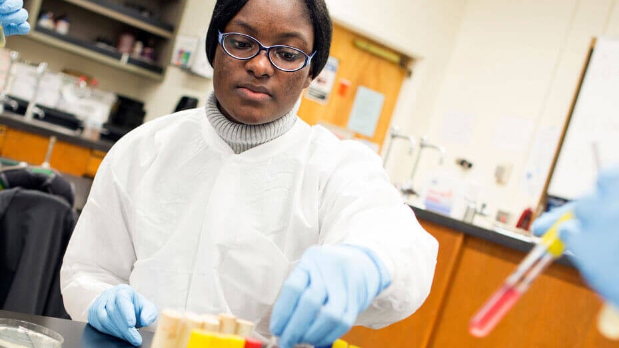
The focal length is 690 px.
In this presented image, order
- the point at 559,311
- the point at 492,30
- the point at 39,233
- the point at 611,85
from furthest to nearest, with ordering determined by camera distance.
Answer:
1. the point at 492,30
2. the point at 611,85
3. the point at 559,311
4. the point at 39,233

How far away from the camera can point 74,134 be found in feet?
14.0

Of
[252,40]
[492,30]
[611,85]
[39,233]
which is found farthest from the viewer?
[492,30]

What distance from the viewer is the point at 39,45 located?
16.1ft

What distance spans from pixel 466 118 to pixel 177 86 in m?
2.07

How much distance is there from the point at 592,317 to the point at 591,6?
102 inches

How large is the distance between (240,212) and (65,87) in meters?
3.85

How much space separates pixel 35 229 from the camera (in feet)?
6.05

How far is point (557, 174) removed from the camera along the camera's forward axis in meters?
4.33

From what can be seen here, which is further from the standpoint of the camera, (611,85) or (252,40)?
(611,85)

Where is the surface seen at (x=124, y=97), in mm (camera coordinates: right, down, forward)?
(-1343, -559, 5111)

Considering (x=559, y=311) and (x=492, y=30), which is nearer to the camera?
(x=559, y=311)

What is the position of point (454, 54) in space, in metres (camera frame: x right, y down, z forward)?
(1.10, -0.91, 5.23)

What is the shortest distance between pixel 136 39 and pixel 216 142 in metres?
4.11

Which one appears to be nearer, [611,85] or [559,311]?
[559,311]

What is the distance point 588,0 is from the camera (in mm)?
4482

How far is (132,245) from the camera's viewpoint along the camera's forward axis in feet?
4.52

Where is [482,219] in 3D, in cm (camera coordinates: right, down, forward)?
(93, 25, 372)

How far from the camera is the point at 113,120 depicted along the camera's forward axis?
5.09 m

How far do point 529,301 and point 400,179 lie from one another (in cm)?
259

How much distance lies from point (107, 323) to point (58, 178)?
105 cm

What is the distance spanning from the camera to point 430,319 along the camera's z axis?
285 centimetres

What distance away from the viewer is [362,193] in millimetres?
1259
